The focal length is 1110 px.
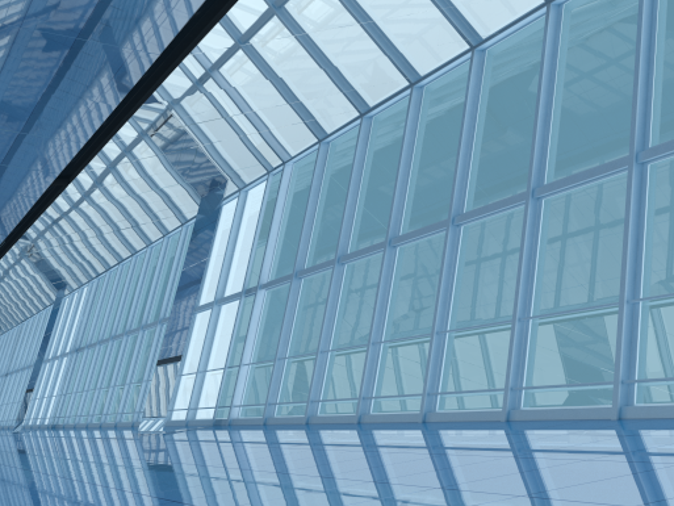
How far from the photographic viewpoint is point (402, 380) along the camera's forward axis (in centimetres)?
3549

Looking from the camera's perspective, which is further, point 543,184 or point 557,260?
point 557,260

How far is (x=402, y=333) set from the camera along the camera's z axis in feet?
118

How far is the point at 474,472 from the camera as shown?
7530 millimetres

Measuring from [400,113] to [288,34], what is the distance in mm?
29790

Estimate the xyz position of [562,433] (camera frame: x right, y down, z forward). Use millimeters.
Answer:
(1825, 1384, 9638)

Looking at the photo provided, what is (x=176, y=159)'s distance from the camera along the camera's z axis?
17558mm

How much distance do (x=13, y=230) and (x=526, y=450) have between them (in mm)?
15203

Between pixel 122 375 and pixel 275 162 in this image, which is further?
pixel 122 375

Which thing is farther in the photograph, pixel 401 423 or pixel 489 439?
pixel 401 423

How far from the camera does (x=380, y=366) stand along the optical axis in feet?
117

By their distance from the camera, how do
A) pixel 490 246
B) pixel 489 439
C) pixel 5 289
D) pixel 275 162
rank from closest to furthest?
pixel 489 439 → pixel 275 162 → pixel 5 289 → pixel 490 246

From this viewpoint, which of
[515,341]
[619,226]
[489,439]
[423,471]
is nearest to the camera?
[423,471]

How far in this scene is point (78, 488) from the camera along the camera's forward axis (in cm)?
1091

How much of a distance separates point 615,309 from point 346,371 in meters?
10.5

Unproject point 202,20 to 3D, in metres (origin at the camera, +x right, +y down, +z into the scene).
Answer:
(-1.22, -2.02, 10.01)

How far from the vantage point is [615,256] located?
40.9 metres

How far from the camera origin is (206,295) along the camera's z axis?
72.3ft

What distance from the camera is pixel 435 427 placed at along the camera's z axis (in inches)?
498

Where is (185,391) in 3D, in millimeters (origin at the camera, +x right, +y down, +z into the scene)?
(-2606, 2241, 21746)

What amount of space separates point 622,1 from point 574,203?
10.2 m

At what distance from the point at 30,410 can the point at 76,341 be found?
2.35 m

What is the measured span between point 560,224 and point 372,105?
23392mm
